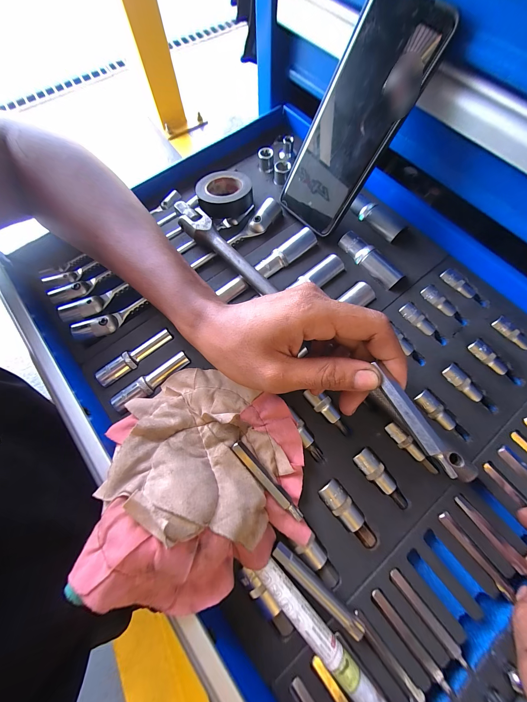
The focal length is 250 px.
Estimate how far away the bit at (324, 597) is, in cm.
17.9
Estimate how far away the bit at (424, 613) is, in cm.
17.6
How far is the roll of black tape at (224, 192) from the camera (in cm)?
28.5
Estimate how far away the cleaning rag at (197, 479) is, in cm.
18.1
